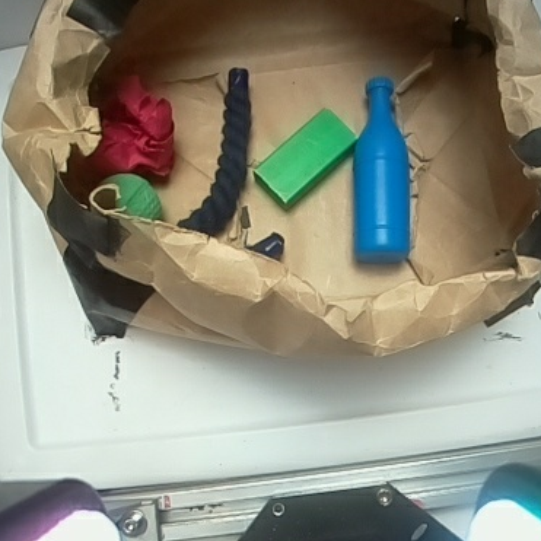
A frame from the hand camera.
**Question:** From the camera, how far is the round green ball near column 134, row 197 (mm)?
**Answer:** 265 mm

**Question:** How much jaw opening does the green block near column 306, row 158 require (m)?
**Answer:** 0.031 m

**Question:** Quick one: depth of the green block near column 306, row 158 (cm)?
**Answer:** 28.5 cm

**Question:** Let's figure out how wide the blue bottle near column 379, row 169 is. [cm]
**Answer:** 3.2 cm

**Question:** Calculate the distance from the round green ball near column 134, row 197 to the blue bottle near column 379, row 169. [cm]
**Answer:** 13.9 cm

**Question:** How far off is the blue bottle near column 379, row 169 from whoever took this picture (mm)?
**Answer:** 273 mm

